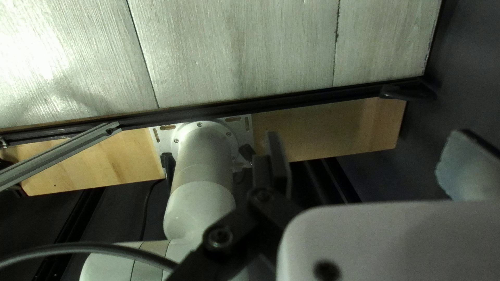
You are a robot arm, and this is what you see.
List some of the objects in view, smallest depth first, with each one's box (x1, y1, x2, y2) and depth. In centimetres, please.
- grey metal bar: [0, 122, 122, 191], 39.0 cm
- light wooden board: [0, 0, 157, 128], 43.1 cm
- light wooden board: [129, 0, 338, 107], 44.0 cm
- light wooden board: [333, 0, 441, 87], 45.4 cm
- light wooden board: [0, 129, 165, 195], 54.0 cm
- light wooden board: [252, 98, 406, 162], 54.0 cm

